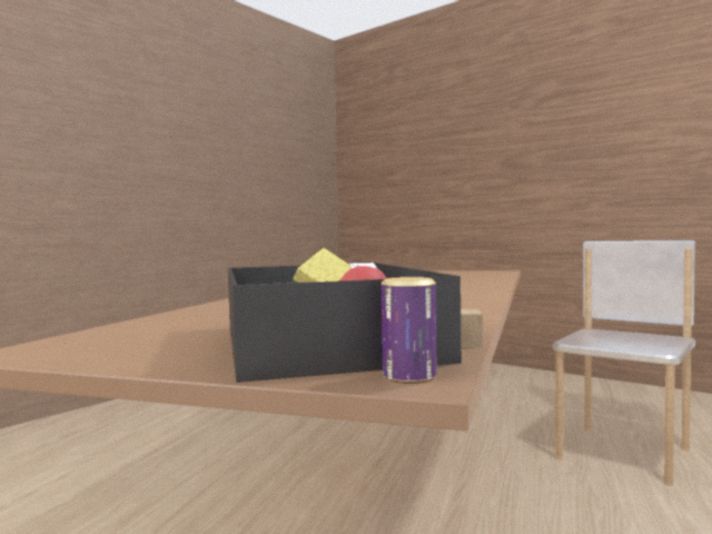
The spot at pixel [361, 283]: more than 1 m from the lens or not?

No

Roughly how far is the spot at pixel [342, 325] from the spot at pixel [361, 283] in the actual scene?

0.059 m

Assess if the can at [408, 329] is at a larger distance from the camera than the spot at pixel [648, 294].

No

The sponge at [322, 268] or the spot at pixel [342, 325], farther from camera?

The sponge at [322, 268]

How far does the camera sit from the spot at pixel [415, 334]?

0.636 m

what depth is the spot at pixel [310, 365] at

0.686 m

